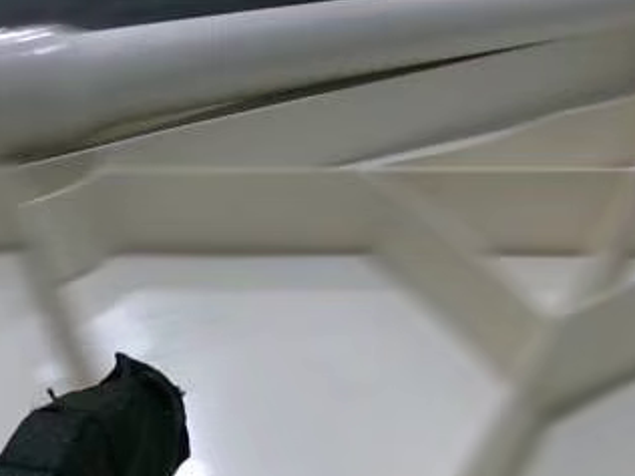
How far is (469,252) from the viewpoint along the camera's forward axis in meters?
0.257

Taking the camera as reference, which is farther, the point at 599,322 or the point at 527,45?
the point at 527,45

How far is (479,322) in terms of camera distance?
239 millimetres

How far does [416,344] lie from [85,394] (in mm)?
160

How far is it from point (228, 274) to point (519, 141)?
0.459 feet

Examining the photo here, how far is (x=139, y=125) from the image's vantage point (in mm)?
314

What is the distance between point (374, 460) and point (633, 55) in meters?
0.276

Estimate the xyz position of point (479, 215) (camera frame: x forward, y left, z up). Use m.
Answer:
(0.281, -0.056, 0.007)

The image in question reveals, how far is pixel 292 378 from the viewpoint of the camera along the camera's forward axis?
0.230 metres

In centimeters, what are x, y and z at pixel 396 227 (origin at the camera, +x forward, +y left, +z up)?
(27.4, -2.7, 0.3)

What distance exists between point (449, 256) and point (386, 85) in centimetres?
10.5

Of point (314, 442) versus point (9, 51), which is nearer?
point (314, 442)

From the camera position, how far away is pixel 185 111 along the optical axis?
0.316 metres

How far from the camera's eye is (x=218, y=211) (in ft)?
0.939

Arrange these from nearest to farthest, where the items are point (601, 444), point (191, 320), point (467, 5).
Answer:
point (601, 444) < point (191, 320) < point (467, 5)

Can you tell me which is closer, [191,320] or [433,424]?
[433,424]

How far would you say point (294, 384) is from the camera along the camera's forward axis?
0.748 ft

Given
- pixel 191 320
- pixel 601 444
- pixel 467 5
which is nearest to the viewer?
pixel 601 444

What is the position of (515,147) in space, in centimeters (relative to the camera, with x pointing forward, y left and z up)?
(33.6, -8.2, 3.7)

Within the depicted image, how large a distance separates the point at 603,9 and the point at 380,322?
21.5 cm

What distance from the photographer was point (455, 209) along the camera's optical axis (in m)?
0.281

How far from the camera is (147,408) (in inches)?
3.68

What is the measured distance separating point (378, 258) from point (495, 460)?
98 mm
